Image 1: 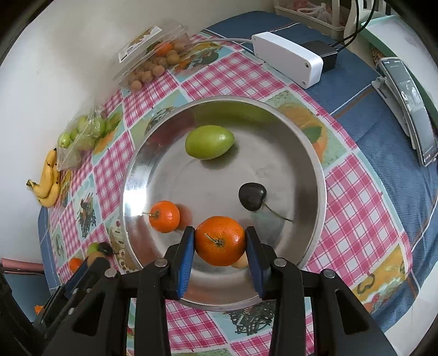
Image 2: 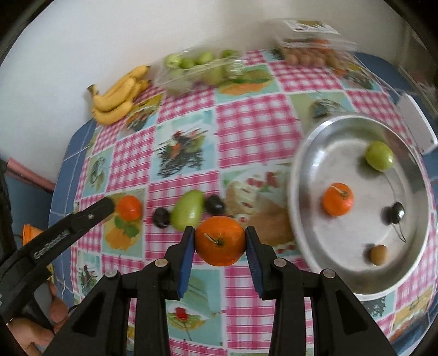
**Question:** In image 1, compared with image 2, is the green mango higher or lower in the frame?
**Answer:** higher

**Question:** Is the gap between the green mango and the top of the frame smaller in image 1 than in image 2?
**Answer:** yes

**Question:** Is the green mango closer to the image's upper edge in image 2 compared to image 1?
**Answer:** no

